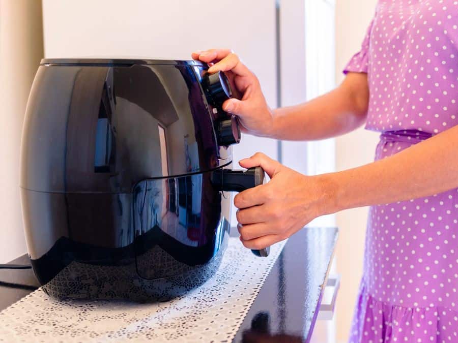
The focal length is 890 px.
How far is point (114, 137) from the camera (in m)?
1.09
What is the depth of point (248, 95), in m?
1.40
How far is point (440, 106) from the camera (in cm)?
133.9
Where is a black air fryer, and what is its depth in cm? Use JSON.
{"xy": [127, 178], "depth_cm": 109.2}
